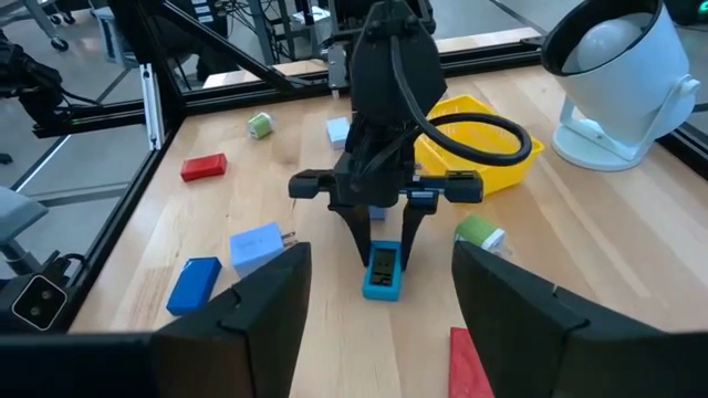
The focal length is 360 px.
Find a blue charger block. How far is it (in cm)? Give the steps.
Location: (382, 276)
Edges: (381, 241), (381, 300)
Apparent size = 300 - 241 = 59 px
Actual size ≈ 6.2 cm
Distance = focal length × actual size / apparent size = 360 × 6.2 / 59 = 37.8 cm
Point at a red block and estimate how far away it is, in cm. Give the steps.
Location: (207, 166)
Edges: (180, 172), (225, 162)
Apparent size = √((225 - 180)² + (172 - 162)²) = 46 px
Actual size ≈ 6.7 cm
Distance = focal length × actual size / apparent size = 360 × 6.7 / 46 = 52.4 cm
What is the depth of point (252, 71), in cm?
65.0
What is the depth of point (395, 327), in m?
0.323
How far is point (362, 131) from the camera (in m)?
0.284
